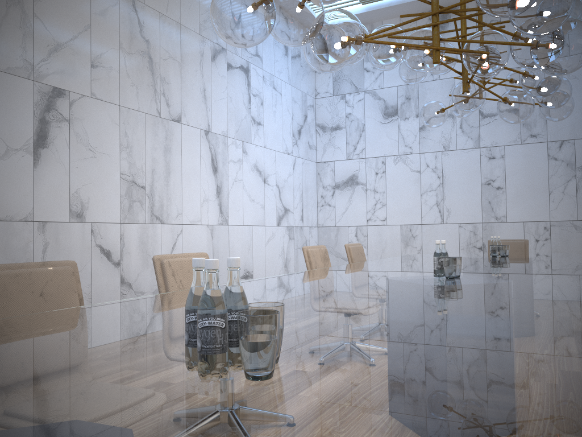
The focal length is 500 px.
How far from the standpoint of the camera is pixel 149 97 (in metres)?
5.76

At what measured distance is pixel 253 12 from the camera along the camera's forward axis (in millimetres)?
2073

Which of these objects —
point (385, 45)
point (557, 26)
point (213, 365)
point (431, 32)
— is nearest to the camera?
point (213, 365)

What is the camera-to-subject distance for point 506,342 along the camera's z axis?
3.82 ft

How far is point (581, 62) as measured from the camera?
8.04 feet

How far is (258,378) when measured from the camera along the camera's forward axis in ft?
2.89

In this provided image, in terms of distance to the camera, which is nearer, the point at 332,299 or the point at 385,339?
the point at 385,339

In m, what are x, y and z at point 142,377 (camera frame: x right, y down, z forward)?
(-0.27, 0.29, 0.92)

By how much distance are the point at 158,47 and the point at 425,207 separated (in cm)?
518

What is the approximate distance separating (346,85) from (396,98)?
3.37ft

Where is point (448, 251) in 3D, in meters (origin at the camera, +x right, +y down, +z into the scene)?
(2.68, 0.57, 8.60)

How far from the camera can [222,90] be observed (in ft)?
23.1

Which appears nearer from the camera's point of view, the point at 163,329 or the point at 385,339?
the point at 385,339

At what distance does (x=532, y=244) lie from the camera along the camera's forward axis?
800cm

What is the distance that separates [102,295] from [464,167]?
6.15 metres

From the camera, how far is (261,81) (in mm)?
8002

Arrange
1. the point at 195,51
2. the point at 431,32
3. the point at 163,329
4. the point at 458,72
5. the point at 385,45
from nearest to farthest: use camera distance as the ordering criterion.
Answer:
the point at 163,329
the point at 431,32
the point at 385,45
the point at 458,72
the point at 195,51

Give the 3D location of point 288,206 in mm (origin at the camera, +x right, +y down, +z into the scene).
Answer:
(-44, -211, 8700)

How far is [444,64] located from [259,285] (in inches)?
89.2

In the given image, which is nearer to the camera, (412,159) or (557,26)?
(557,26)

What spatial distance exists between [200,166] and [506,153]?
498cm

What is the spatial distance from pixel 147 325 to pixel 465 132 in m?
8.02

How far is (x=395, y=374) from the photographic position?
914mm
